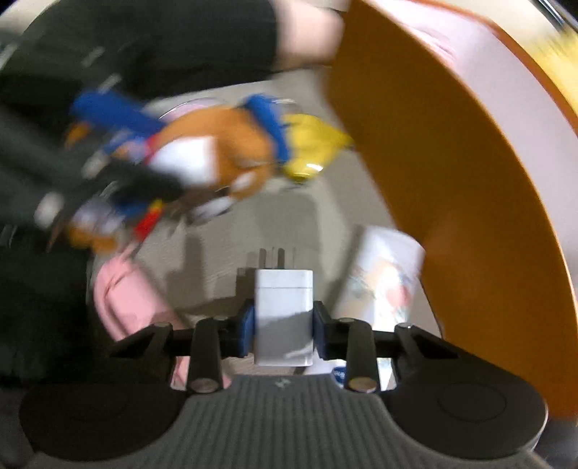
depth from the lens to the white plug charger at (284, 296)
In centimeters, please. 12 cm
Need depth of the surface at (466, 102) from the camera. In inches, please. 3 in
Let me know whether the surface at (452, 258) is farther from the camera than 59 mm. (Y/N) Y
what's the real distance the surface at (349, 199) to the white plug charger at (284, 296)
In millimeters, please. 100 mm
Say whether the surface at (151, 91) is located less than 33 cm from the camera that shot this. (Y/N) Y
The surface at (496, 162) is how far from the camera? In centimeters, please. 9 cm
